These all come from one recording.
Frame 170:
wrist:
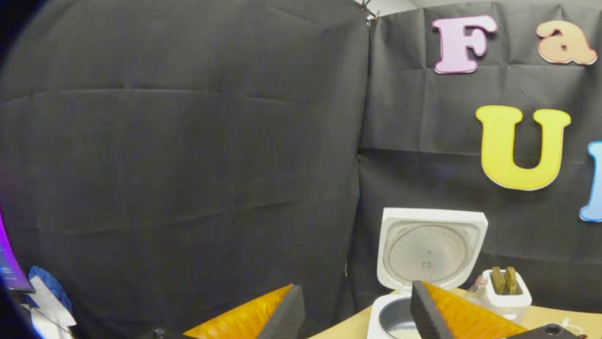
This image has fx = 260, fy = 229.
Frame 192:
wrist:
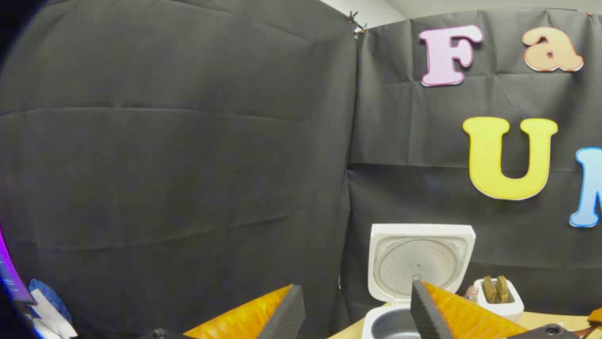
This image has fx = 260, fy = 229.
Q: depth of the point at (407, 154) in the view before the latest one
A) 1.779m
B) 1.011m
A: B
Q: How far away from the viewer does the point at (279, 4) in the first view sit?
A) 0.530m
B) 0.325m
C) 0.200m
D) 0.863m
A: D
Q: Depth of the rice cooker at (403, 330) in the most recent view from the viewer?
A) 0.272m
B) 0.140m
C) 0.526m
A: C
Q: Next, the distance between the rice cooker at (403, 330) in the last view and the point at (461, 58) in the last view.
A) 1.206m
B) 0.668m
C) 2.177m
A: A
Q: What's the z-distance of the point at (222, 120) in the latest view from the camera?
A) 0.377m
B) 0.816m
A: B
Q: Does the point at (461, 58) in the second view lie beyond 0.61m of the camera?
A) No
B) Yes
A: B
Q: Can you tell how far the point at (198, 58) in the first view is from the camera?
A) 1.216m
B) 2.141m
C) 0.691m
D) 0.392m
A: C
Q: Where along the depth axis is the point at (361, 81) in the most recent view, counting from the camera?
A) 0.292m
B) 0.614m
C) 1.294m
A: C
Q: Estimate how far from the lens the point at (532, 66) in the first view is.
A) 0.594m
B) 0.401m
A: A
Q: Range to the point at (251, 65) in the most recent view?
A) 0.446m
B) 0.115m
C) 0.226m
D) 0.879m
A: D
